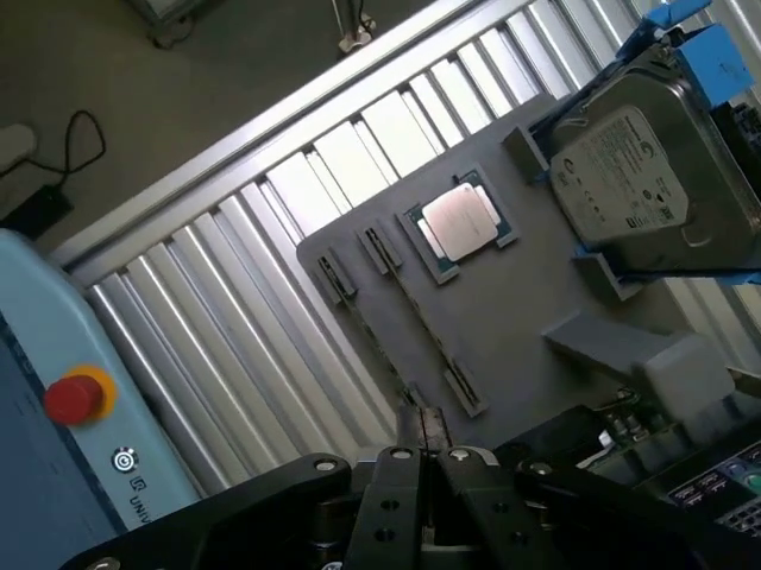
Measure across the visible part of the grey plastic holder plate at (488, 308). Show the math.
Actual size ≈ 16.9 cm
Opposite edges: (371, 369), (577, 241)
Apparent size = sqrt((577 - 371)^2 + (369 - 241)^2) = 243 px
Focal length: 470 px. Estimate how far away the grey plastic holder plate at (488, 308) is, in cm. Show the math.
Depth = focal length * actual size / apparent size = 470 * 16.9 / 243 = 32.7 cm
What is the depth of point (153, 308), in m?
0.34
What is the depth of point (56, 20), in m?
1.17
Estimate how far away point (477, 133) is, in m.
0.32
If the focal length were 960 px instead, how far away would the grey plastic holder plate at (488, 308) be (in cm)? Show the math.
Depth = focal length * actual size / apparent size = 960 * 16.9 / 243 = 66.8 cm
